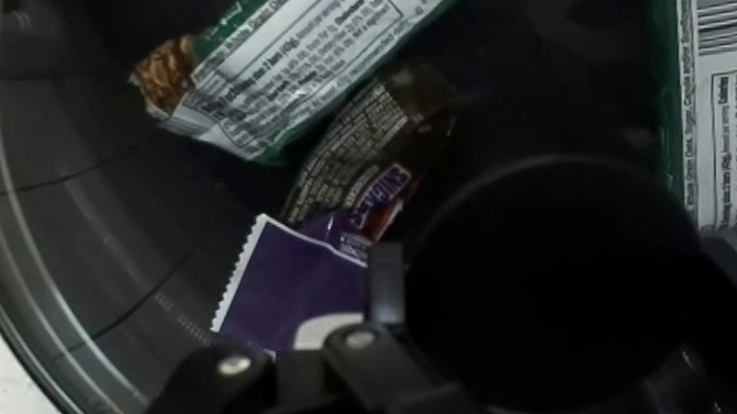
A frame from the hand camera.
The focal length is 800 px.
What's the z-distance of the purple wrapper at x=289, y=280 from the camera (millimetres)? No need to be exact. Answer: 238
Estimate the distance from the camera to the surface at x=311, y=406. Use millimetres. No need to be exact. Answer: 112
Work out which of the surface at x=146, y=47 and the surface at x=219, y=407 is closer to the camera. Answer: surface at x=219, y=407
Tell me whether the surface at x=202, y=393 is closer to the camera than the surface at x=328, y=57. Answer: yes
Is the surface at x=103, y=122 less than 100mm from the camera? Answer: no
In this image, is the surface at x=624, y=26 over 600mm away from the camera? Answer: no
Distance between the purple wrapper at x=289, y=280 and the surface at x=103, y=122 please
Use millimetres. No need to be exact. Answer: 78
